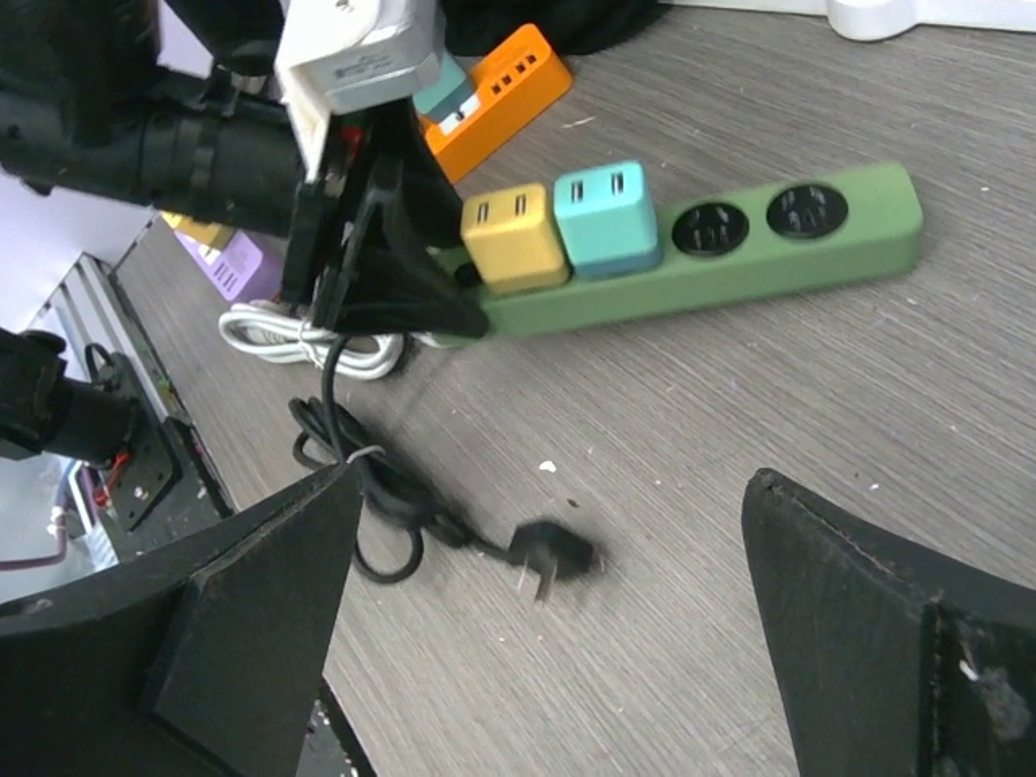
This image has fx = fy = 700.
Prompt: Compute the depth of the green power strip in camera coordinates. Write numbers in words.
Response: thirty-one centimetres

Prompt: Is the width of the teal plug at 604,206 above 2.2 centimetres? (yes/no)
Response: yes

Prompt: The teal plug at 604,206 — depth? Write numbers in words.
Response: twenty-nine centimetres

